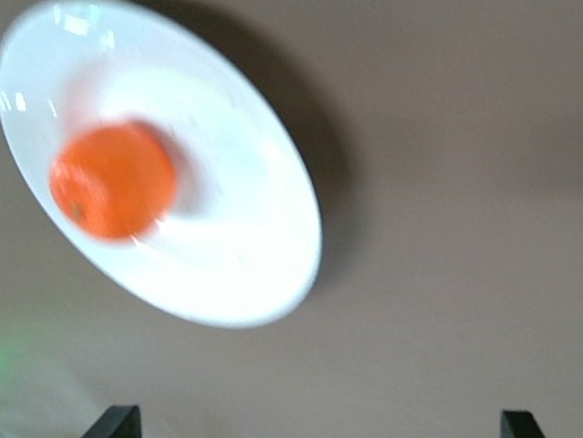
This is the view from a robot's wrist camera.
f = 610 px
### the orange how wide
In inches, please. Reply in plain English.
Best guess: 3.0 inches.

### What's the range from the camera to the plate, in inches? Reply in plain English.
Close to 16.2 inches.

